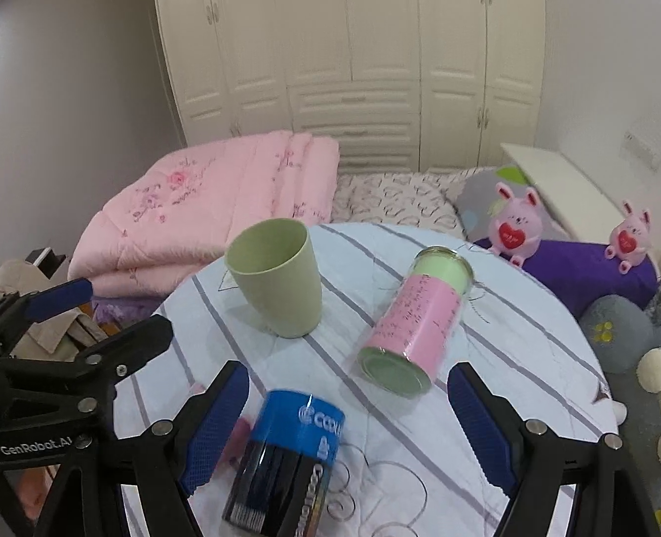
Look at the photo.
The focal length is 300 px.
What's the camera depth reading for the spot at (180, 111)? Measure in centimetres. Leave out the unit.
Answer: 172.8
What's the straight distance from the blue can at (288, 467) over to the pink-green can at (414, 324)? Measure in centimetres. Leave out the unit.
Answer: 13.7
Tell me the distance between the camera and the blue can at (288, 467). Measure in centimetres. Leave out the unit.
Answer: 15.7
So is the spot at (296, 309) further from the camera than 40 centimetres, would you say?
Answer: No.
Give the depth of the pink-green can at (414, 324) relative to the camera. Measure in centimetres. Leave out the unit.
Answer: 22.3
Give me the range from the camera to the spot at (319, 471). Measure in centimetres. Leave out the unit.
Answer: 16.4
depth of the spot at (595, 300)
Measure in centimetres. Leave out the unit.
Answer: 50.0
